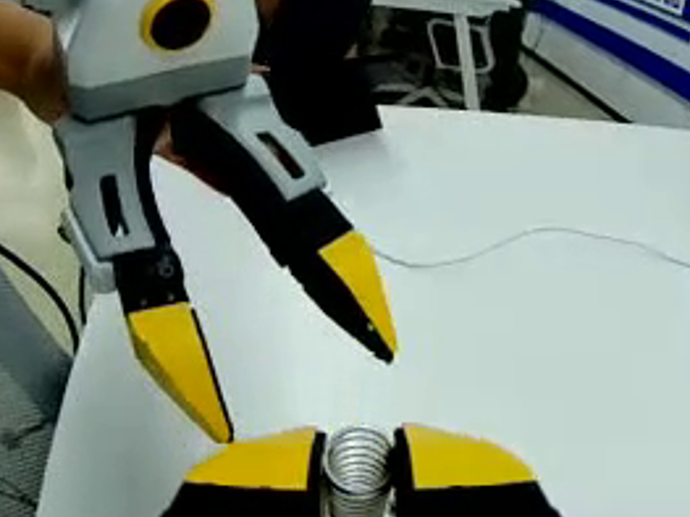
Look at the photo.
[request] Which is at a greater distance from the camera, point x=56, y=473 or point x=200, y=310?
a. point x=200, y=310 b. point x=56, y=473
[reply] a.
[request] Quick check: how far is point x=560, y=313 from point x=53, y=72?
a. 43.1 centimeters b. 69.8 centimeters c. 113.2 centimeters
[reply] a.
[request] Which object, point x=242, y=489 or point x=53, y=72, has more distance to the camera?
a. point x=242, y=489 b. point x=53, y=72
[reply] b.
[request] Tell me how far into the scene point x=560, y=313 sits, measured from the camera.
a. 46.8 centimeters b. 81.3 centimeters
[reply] a.
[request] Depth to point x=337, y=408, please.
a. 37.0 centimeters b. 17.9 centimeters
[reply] a.
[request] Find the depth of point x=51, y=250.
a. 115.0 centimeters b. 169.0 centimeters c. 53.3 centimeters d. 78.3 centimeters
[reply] b.
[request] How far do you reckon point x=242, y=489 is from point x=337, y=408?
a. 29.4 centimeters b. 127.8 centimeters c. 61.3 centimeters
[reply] a.
